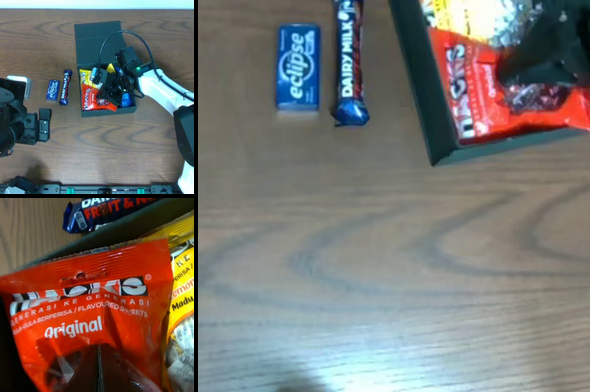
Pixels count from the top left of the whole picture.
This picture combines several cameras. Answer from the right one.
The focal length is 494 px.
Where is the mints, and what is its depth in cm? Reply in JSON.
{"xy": [297, 69], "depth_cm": 44.6}
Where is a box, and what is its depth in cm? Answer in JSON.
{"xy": [422, 77], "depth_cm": 44.1}
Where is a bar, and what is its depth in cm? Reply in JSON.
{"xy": [348, 50], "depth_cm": 44.7}
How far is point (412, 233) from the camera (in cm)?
44.7
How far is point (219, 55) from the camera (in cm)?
46.6
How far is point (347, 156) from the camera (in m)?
0.457
